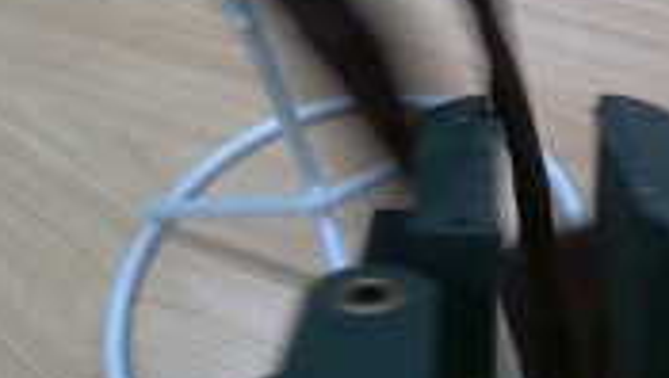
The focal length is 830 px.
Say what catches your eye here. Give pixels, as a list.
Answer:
- dark reddish-brown strap (552, 330)

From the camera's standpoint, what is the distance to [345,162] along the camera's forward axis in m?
0.268

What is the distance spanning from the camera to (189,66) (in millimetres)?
320

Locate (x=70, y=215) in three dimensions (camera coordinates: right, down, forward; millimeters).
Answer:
(-82, 8, 285)

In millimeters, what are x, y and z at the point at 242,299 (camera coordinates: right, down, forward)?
(-24, 31, 244)

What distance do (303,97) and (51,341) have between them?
107 mm

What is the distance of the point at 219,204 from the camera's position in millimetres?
244

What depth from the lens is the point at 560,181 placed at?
23.3cm

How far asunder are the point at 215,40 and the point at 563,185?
0.155 meters

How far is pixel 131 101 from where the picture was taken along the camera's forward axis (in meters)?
0.315

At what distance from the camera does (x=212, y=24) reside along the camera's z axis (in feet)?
1.093

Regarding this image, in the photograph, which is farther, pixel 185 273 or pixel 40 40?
pixel 40 40

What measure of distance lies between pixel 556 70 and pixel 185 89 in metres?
0.133

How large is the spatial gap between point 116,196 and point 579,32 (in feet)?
0.535

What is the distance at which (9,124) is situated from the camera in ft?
1.067

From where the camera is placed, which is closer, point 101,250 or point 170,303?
point 170,303

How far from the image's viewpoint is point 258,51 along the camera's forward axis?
18.8cm

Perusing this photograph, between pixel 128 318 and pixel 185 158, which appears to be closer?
pixel 128 318
